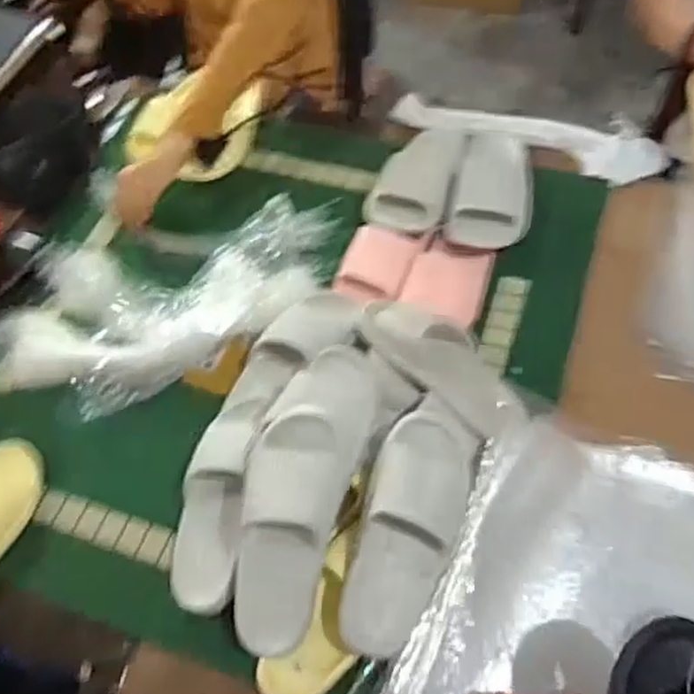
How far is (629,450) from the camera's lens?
83.3cm

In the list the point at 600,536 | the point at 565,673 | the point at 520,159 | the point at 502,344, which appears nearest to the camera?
the point at 565,673

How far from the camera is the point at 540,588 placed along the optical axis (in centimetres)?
73.8

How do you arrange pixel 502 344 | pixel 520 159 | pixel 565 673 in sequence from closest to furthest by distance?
pixel 565 673, pixel 502 344, pixel 520 159

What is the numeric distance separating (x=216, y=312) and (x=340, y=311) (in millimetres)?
171

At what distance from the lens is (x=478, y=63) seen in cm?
218.9

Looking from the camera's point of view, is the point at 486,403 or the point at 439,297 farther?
the point at 439,297

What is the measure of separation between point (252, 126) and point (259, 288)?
12.87 inches

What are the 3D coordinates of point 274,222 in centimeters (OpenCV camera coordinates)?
(-10.2, -17.5, 98.8)

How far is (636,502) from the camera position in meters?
0.783

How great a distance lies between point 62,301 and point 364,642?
63.1cm

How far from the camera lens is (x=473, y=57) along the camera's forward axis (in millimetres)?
2180

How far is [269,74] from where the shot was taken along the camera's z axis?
1.281m

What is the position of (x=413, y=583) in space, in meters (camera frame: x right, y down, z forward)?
(0.071, 0.254, 0.724)

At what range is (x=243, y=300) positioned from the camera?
950 millimetres

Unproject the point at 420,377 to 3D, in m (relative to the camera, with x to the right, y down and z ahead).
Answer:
(0.089, 0.038, 0.828)

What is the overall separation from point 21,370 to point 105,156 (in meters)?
0.430

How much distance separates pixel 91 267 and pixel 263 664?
57.8 cm

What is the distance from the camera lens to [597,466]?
2.650 ft

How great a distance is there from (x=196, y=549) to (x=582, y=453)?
0.469 metres

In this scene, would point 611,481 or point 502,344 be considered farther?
point 502,344

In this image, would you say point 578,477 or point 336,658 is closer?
point 336,658

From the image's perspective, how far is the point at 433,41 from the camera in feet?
7.094
